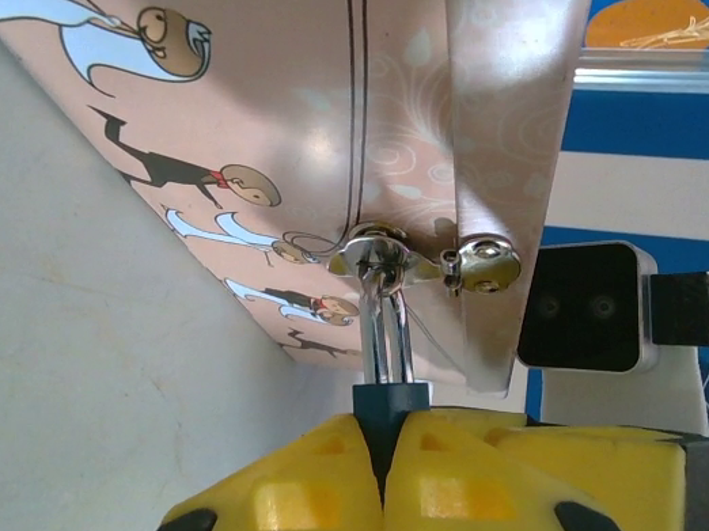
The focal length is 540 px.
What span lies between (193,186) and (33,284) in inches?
1.28

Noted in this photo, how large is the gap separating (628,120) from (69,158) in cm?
77.2

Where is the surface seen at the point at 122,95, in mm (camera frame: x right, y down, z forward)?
(-35, -26, 82)

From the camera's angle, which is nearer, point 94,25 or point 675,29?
point 94,25

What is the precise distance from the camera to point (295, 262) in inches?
4.94

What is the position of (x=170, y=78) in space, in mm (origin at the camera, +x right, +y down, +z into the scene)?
(-26, -26, 75)

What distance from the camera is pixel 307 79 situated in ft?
0.22

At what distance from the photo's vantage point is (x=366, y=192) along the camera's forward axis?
0.09 m

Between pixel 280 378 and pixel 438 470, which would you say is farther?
pixel 280 378

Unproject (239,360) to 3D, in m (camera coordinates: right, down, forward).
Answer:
(-0.037, 0.031, 0.176)

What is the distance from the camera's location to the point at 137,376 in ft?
0.41

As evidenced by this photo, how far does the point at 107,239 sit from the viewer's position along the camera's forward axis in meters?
0.11

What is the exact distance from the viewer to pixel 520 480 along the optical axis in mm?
68

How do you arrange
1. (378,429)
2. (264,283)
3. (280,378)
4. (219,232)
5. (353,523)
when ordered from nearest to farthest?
(353,523) < (378,429) < (219,232) < (264,283) < (280,378)

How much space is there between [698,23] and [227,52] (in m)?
0.79

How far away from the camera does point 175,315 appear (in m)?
0.14

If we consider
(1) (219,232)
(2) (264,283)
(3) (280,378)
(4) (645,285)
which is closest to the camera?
(1) (219,232)

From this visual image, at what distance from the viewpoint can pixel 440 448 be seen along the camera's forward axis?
0.259ft

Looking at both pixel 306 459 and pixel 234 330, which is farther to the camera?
pixel 234 330

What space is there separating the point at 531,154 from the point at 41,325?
0.09 metres

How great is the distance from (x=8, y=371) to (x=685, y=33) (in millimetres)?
820

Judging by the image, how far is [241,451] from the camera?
0.18 meters

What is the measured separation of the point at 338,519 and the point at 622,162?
0.76 metres
